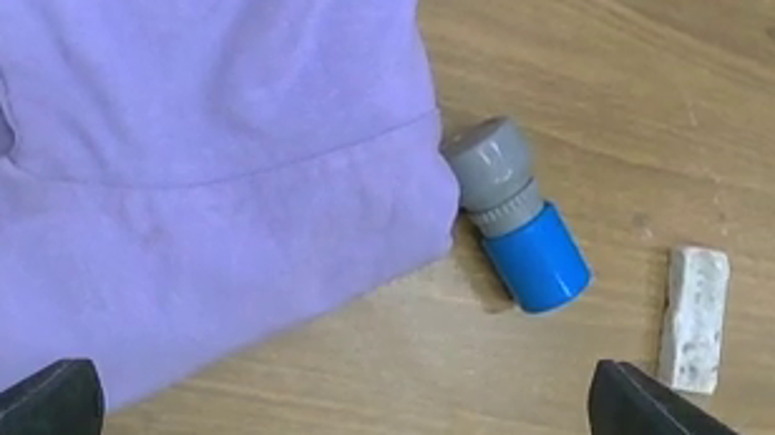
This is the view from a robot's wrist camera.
The purple cloth is how far from the camera?
27.1cm

Tell me how wide the blue cap is.
2.8cm

Distance of the small white eraser from the lens?
37.1cm

How far from the blue cap at (x=542, y=265) is the small white eraser at (x=698, y=272)?
7.8cm

